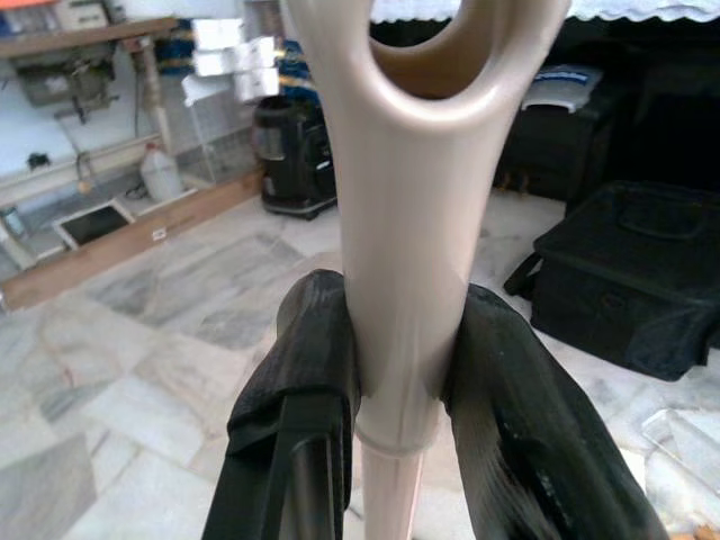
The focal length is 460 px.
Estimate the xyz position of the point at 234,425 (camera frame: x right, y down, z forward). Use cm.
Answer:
(-2.0, 2.3, 6.7)

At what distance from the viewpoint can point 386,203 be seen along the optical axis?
0.207 feet

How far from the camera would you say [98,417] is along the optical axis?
3.359ft

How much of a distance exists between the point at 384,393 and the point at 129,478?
1.02 m

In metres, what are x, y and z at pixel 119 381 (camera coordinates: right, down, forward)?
(-0.607, 0.278, 1.106)

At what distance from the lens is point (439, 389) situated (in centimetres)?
8.7

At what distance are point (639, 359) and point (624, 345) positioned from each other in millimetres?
41

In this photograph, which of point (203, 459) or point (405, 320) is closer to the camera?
point (405, 320)

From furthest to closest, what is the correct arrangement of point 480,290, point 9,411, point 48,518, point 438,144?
point 9,411 → point 48,518 → point 480,290 → point 438,144

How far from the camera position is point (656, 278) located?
0.88 metres

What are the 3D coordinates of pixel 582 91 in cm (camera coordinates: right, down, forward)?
(53.6, -44.2, 112.0)

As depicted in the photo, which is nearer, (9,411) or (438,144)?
(438,144)

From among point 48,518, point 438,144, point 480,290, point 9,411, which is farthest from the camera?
point 9,411

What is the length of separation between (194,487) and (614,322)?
914mm

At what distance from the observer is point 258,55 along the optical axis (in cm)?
155.4

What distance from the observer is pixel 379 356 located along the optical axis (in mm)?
81

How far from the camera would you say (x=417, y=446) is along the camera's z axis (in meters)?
0.10

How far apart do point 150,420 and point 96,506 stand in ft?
0.62

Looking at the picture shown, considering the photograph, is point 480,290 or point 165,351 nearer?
point 480,290

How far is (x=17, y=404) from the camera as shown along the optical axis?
1.08 m

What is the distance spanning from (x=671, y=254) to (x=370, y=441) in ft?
3.47

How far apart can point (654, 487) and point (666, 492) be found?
0.063 feet

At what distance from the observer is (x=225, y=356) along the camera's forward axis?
1138 mm
